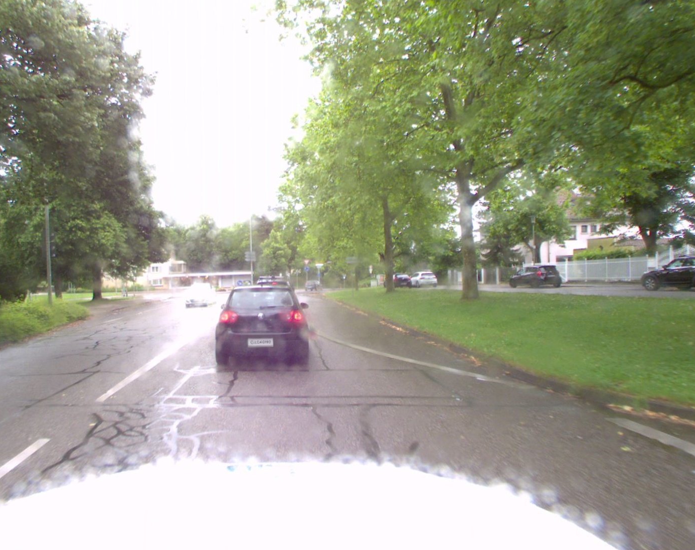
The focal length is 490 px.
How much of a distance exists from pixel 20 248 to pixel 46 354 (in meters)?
25.4

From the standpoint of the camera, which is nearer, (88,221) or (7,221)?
(88,221)

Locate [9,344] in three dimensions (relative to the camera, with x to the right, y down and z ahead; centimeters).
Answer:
(-973, 198, 1246)

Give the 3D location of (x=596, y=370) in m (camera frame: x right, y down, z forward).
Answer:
(3.39, 1.34, 7.70)

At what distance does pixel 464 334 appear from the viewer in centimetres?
1237

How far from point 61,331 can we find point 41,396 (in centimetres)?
1196

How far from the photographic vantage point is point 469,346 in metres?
10.8

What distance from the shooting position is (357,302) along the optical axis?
29232 mm

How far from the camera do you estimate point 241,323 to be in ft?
27.9

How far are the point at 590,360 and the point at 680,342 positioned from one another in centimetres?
207

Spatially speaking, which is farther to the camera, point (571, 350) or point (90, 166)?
point (90, 166)

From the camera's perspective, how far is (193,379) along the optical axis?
290 inches

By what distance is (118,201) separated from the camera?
13.9 meters

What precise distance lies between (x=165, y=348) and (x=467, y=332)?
7.26 m

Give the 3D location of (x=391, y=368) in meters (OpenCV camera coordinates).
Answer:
(0.66, 1.59, 8.67)

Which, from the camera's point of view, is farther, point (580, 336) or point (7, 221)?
point (7, 221)

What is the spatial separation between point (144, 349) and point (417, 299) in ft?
57.4

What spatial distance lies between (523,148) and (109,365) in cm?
803

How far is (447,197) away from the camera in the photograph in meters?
36.4

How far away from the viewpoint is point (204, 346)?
1111cm

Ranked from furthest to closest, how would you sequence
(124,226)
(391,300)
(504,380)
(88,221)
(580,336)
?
(124,226), (88,221), (391,300), (580,336), (504,380)

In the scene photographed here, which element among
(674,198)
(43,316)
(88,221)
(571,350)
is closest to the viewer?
(571,350)

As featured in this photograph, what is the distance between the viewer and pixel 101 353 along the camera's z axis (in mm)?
9984
